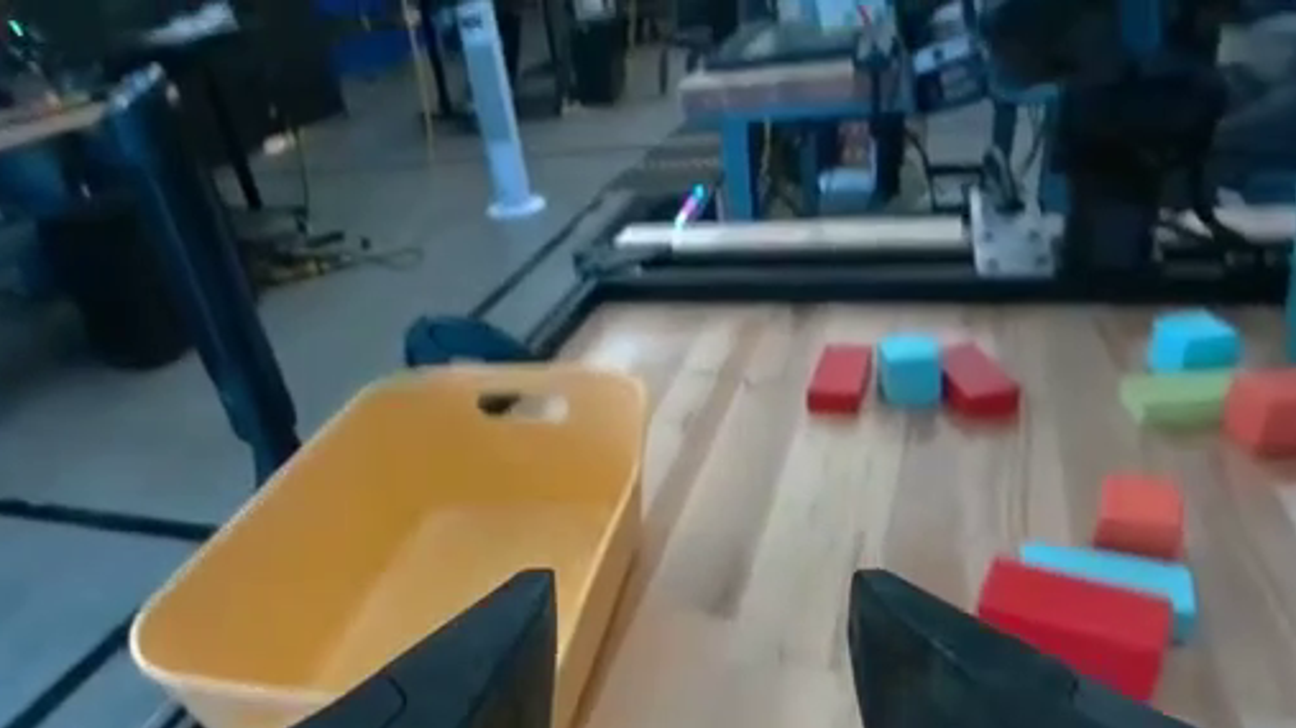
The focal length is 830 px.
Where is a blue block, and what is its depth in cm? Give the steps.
Pixel: (906, 353)
Edges: (910, 335), (910, 404)
Apparent size = 404 − 335 = 69 px
Real size ≈ 4.0 cm
Distance from the camera = focal length × real size ÷ apparent size = 830 × 4.0 ÷ 69 = 48.1 cm
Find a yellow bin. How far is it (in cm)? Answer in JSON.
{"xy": [453, 486], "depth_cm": 43.3}
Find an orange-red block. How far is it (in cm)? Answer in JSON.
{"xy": [1095, 624], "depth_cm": 28.3}
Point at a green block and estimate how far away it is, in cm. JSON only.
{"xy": [1174, 399], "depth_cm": 42.0}
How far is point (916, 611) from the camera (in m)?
0.091
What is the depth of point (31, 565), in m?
2.016
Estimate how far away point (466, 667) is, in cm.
7.6
